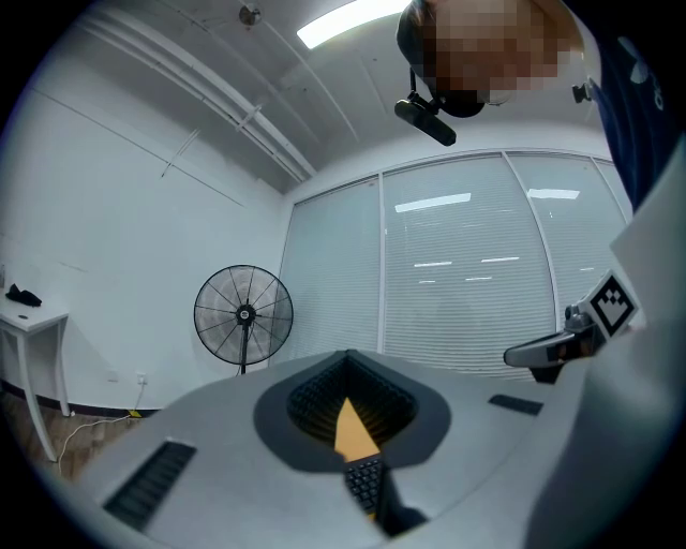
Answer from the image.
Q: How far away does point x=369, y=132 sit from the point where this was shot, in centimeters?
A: Depth: 147.1 cm.
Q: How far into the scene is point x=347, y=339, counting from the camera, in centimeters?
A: 107.0 cm or so.
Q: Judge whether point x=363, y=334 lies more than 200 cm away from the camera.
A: no
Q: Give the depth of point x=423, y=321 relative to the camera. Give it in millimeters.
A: I'd estimate 880 mm.
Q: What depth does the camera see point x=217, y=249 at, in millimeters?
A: That's 1169 mm.
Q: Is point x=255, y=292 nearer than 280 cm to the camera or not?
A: yes
